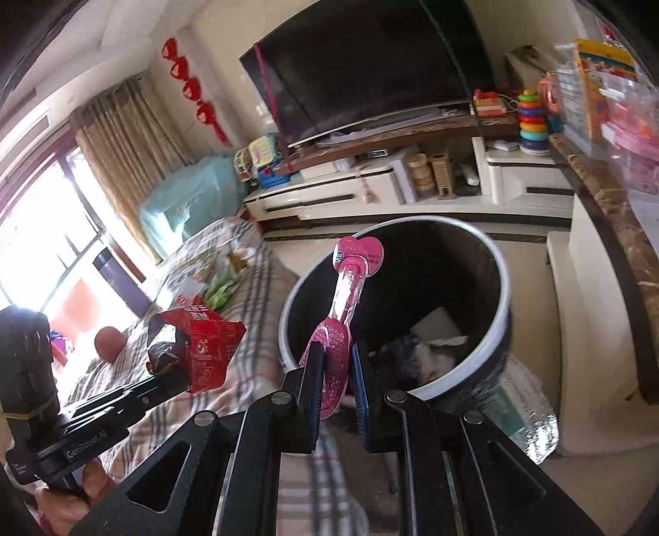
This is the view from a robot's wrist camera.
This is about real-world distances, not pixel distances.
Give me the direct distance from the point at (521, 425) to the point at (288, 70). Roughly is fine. About 157 cm.
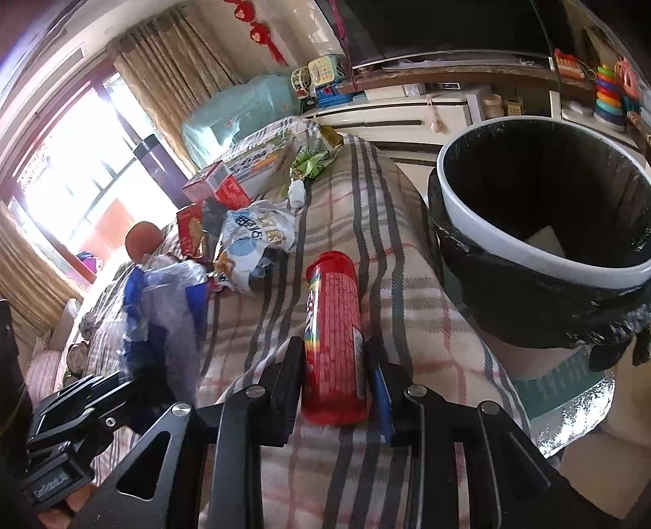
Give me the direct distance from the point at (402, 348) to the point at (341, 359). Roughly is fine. About 4 cm.
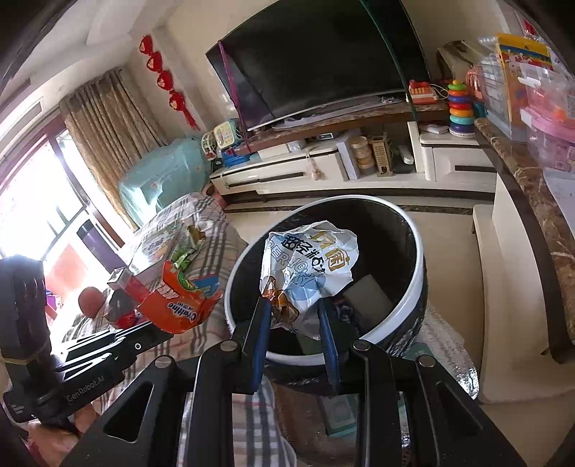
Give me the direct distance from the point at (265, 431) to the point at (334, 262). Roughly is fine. About 15 cm.
